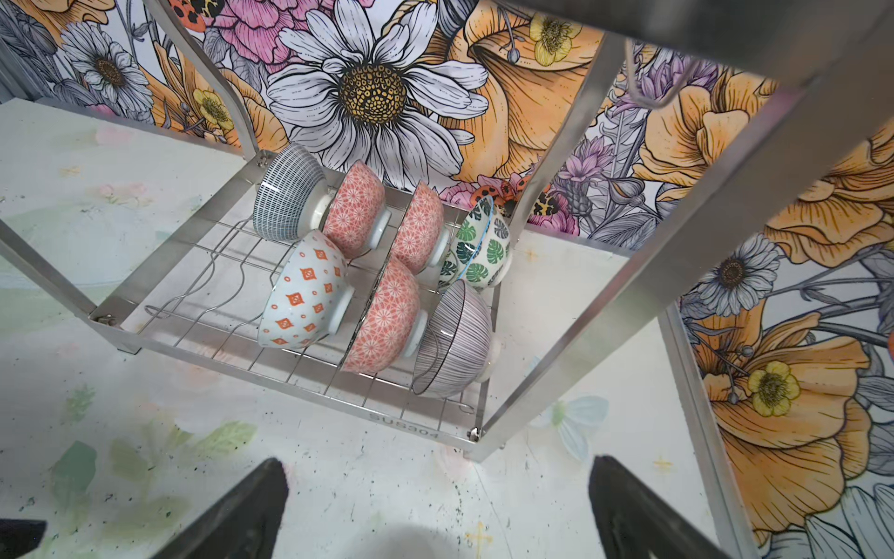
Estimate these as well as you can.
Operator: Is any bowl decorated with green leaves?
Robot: Yes, one bowl has a green leaf pattern.
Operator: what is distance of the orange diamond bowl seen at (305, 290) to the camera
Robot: ~26.3 centimeters.
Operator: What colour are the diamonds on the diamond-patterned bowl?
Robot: Orange-red
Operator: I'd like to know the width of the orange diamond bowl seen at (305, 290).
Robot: ~6.5 centimeters.
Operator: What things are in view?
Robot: Patterned bowls on a metal dish rack, a pale tabletop, a floral-patterned backdrop and two dark gripper fingers.
